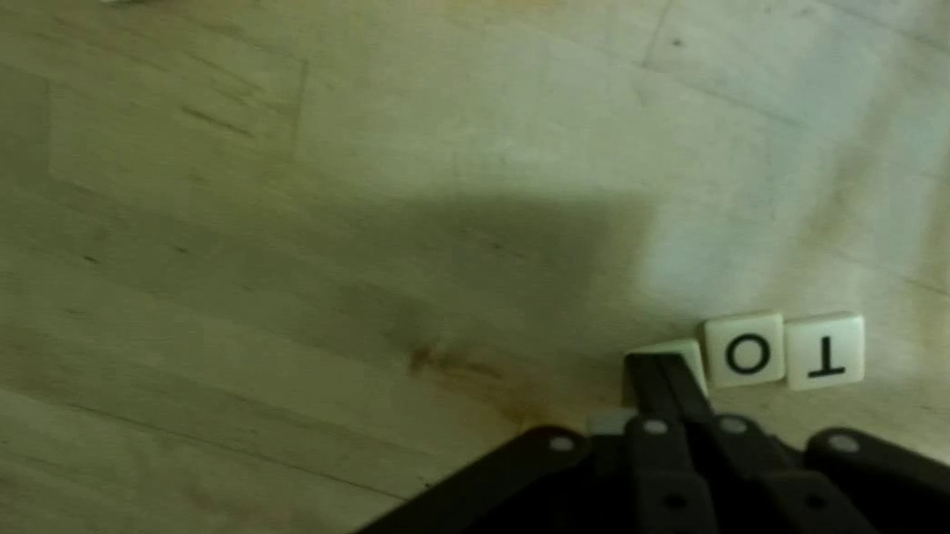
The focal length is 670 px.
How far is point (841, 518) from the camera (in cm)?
9.3
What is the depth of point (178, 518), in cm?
21.2
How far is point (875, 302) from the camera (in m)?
0.16
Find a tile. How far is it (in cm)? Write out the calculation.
Pixel: (827, 336)
Opposite edges: (786, 353), (863, 348)
Size in the image = sqrt((863 - 786)^2 + (353 - 348)^2) = 77 px
Real size: about 1.9 cm
Depth = focal length * real size / size in the image = 670 * 1.9 / 77 = 16.5 cm
